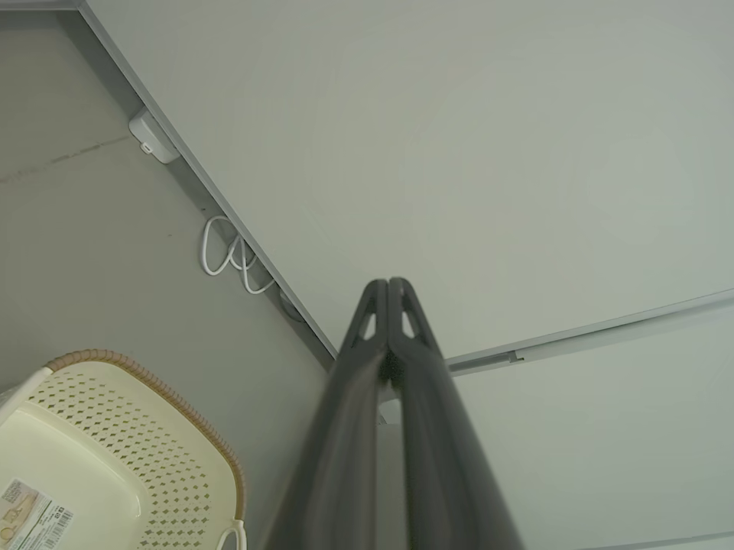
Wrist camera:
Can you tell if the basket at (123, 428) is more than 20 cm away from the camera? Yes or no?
Yes.
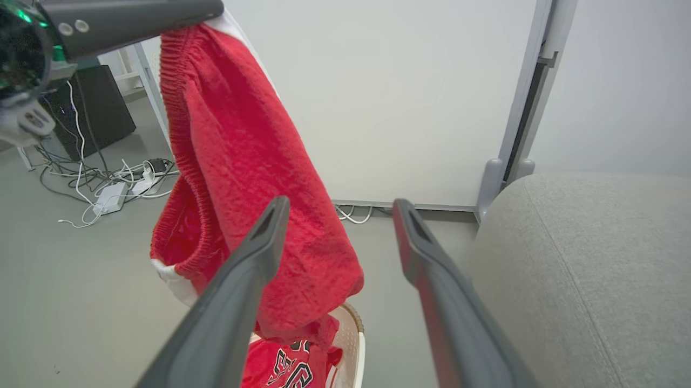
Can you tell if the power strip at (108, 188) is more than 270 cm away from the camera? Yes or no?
No.
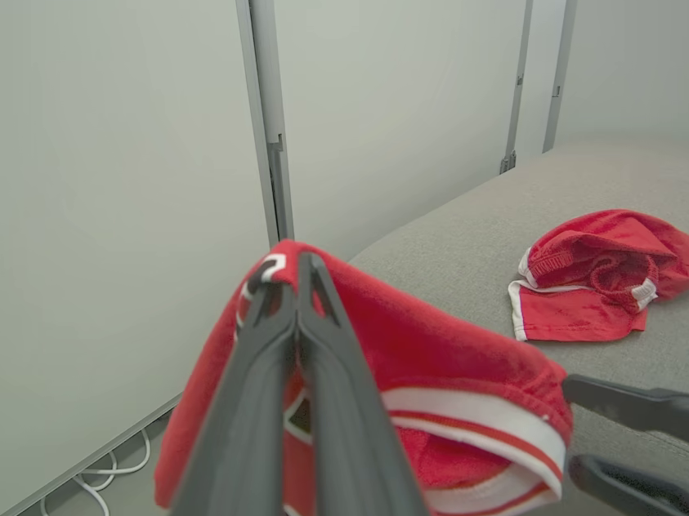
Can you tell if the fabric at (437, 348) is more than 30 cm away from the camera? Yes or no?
No.
